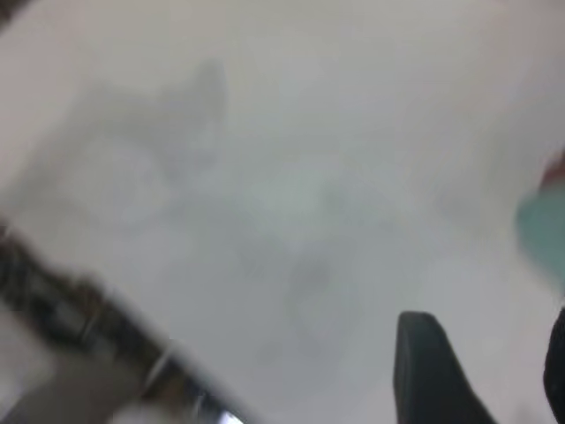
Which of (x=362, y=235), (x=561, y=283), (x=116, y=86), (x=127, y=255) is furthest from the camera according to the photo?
(x=116, y=86)

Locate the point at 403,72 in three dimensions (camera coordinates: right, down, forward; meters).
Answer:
(0.138, -0.157, 0.591)

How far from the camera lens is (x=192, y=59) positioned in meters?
0.691

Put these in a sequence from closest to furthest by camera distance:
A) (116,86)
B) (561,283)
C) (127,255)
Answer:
(561,283) < (127,255) < (116,86)

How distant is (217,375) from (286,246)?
0.473 feet

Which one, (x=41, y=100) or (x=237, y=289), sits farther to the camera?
(x=41, y=100)

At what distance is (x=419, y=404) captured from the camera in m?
0.087

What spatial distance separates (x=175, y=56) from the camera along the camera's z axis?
701mm

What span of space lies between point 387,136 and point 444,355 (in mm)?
485

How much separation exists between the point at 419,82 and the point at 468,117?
0.068 metres

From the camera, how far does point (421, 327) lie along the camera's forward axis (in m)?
0.114

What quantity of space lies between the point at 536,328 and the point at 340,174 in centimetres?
23.3

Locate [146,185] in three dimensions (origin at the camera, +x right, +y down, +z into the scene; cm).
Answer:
(-15.6, -3.7, 63.9)

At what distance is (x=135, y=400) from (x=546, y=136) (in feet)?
1.568

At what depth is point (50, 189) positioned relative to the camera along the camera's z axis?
2.235ft

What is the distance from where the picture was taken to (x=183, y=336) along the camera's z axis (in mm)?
553

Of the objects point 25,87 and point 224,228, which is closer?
point 224,228

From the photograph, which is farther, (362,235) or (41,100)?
(41,100)

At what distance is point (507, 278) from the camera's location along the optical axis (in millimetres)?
478

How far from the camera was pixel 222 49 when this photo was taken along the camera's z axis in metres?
0.682

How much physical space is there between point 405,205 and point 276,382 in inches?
8.32

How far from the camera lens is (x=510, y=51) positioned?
1.842 feet

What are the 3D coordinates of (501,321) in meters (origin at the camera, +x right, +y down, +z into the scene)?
(0.193, 0.091, 0.466)
